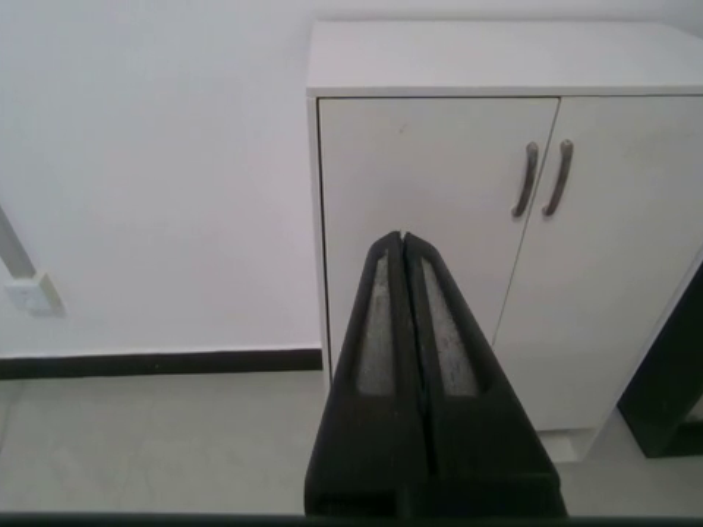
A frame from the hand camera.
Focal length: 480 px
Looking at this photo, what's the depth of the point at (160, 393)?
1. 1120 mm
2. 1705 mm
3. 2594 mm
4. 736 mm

1

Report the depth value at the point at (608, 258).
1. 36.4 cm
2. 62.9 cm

2

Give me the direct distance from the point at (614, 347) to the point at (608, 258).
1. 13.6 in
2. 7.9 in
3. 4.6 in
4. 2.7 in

2

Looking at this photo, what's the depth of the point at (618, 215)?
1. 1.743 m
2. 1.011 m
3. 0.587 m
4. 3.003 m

3

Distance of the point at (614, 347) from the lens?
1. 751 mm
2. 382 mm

1

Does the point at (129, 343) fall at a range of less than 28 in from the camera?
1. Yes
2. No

2

